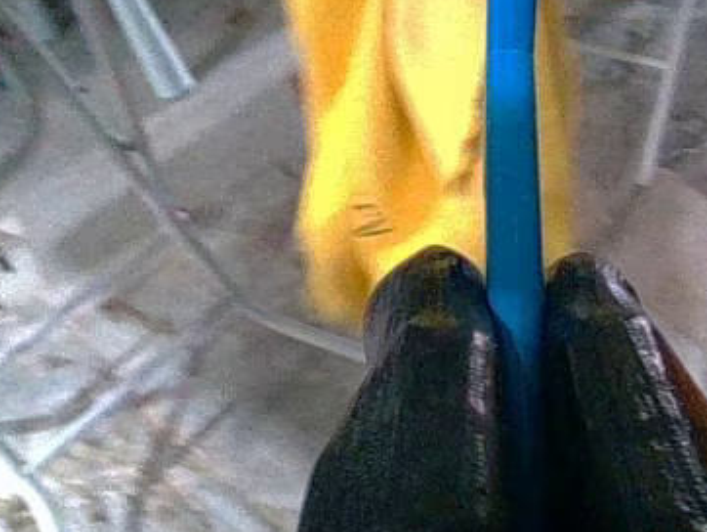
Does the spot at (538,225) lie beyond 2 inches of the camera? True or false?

true

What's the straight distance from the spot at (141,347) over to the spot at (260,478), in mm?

346

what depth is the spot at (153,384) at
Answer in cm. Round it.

121

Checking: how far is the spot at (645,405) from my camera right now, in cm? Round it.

6

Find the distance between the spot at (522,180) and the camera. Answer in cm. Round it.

9

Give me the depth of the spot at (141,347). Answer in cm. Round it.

127

